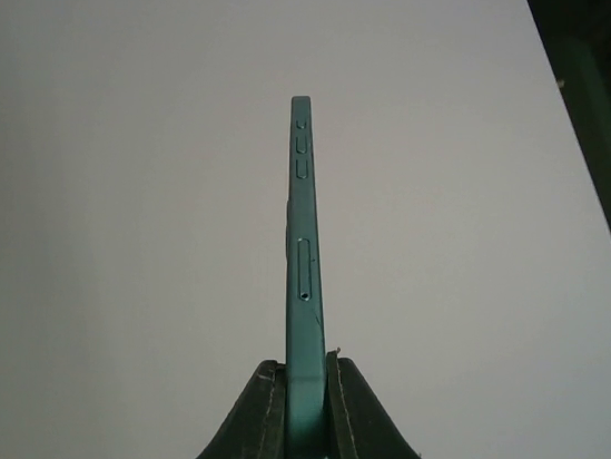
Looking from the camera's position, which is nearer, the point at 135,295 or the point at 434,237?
the point at 135,295

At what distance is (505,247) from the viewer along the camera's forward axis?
55.3 centimetres

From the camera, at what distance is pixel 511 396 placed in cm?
51.5

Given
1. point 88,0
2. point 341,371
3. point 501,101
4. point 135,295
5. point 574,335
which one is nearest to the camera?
point 341,371

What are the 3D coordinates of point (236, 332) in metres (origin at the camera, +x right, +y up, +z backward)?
(-0.075, -0.111, -0.469)

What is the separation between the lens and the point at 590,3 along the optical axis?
179.7cm

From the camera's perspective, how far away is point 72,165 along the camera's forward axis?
0.467 m

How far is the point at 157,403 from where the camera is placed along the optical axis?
442 mm

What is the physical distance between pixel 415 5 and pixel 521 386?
509 mm

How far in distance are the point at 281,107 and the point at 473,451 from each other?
456 mm

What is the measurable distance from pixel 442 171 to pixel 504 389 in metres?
0.275

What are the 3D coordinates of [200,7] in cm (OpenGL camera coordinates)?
(-12.7, 26.8, -52.4)

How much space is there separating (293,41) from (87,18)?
0.240m

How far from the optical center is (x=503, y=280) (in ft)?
1.786

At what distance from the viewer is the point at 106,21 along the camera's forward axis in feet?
1.639

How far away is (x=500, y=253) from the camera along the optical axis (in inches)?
21.66

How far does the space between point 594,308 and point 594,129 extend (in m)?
1.610

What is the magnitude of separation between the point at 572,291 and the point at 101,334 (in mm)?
567

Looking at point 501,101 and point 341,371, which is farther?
point 501,101

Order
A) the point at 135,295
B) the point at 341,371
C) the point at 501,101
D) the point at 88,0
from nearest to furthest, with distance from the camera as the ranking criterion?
the point at 341,371
the point at 135,295
the point at 88,0
the point at 501,101

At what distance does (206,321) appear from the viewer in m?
0.465

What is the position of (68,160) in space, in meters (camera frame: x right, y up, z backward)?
(-0.256, 0.074, -0.466)

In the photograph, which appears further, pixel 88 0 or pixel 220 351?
pixel 88 0
